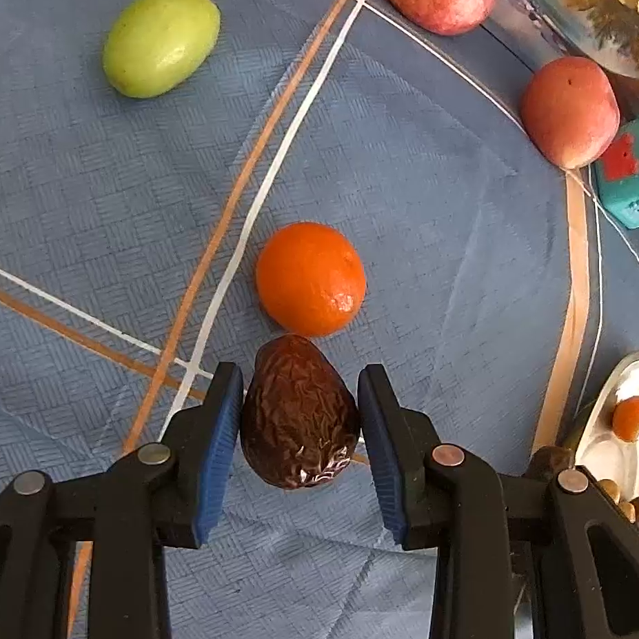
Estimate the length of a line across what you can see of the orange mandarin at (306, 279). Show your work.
Real size ≈ 3.8 cm
Edge pixels: (254, 279), (366, 279)
Size in the image = 366 - 254 = 112 px
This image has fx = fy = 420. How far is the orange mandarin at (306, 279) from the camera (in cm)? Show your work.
Depth = focal length · real size / size in the image = 420 · 3.8 / 112 = 14.2 cm
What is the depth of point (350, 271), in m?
0.14
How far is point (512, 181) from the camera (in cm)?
22.5
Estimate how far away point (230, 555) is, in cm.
12.6
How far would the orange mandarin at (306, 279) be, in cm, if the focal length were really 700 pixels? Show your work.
Depth = focal length · real size / size in the image = 700 · 3.8 / 112 = 23.8 cm
